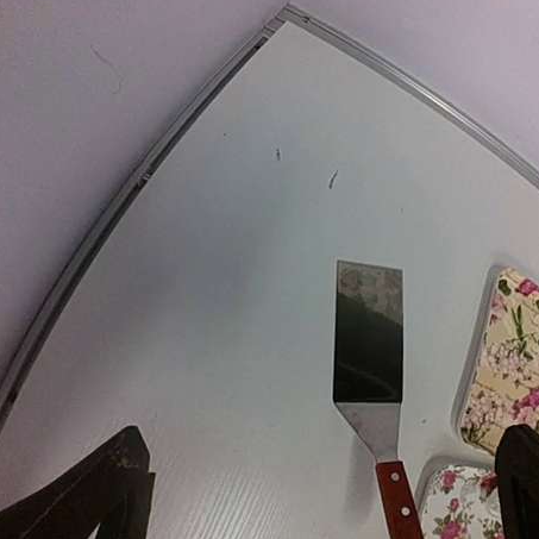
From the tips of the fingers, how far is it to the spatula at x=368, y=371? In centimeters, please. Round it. Around 28 cm.
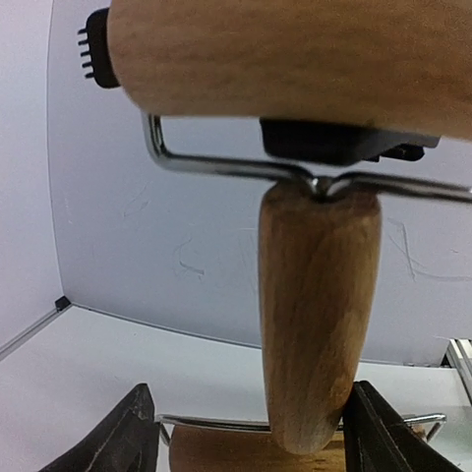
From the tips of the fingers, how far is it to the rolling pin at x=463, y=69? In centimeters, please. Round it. Around 10 cm.
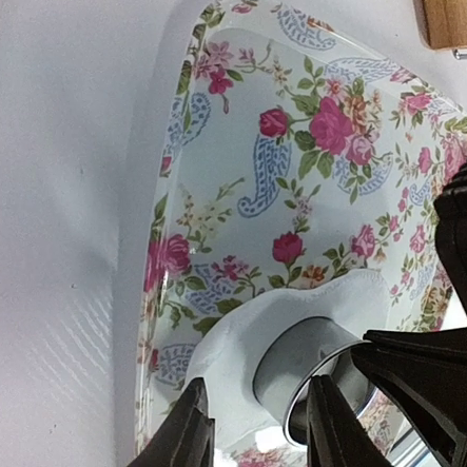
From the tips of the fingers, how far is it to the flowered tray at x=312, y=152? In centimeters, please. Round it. Around 10 cm.
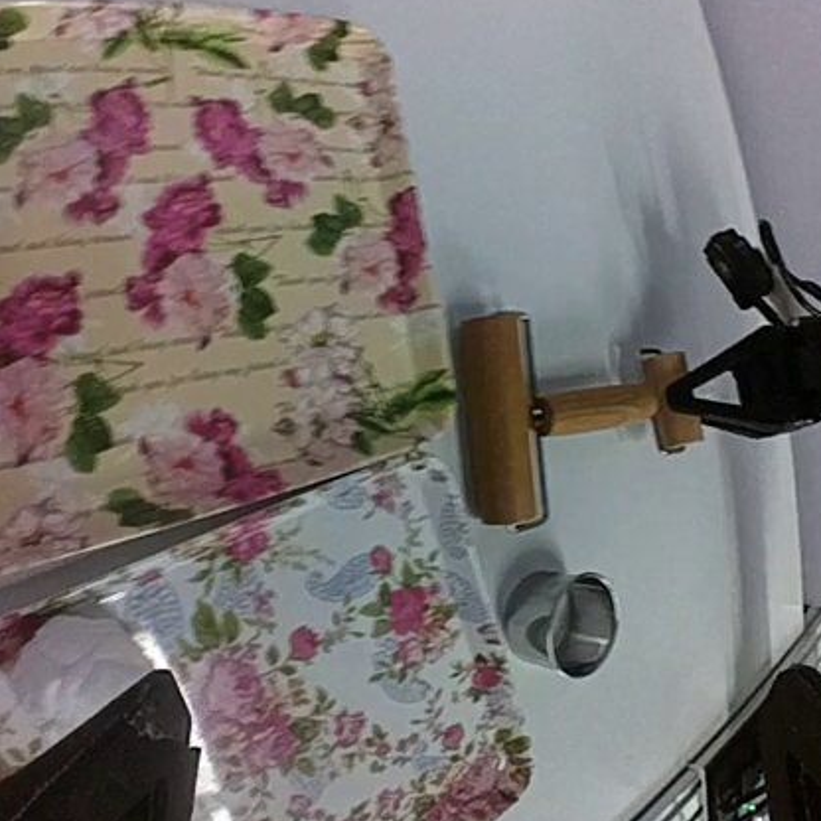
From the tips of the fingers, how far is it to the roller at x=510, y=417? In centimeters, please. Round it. Around 24 cm.
